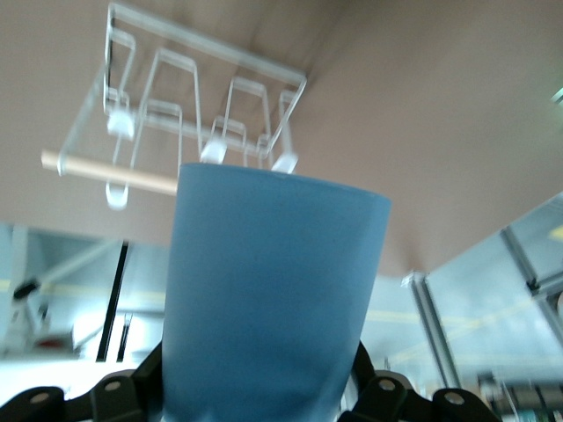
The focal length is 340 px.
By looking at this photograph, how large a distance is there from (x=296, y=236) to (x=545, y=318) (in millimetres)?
1542

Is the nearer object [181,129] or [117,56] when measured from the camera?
[117,56]

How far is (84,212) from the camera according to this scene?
0.60 m

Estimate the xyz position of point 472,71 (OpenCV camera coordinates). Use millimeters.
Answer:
(247, -188, 443)

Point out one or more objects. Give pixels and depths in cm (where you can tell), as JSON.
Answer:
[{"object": "white wire rack", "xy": [193, 113]}, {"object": "light-blue cup", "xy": [272, 290], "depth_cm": 9.3}]

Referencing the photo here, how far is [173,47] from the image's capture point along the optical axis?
382mm

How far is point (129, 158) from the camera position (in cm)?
51.1

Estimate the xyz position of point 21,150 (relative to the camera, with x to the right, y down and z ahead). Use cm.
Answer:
(-37.4, -9.1, 48.0)

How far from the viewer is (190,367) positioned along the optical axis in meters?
0.10

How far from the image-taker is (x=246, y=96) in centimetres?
44.2

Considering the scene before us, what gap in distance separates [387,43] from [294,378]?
412 mm

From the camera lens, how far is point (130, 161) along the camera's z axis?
20.31 inches

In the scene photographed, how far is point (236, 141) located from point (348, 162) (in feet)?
0.61

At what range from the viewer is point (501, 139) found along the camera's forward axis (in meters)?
0.55

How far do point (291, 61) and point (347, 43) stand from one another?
6.9 centimetres

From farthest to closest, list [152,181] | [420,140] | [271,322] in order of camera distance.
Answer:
[420,140], [152,181], [271,322]

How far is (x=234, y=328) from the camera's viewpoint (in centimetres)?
9.5

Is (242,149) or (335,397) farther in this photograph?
(242,149)
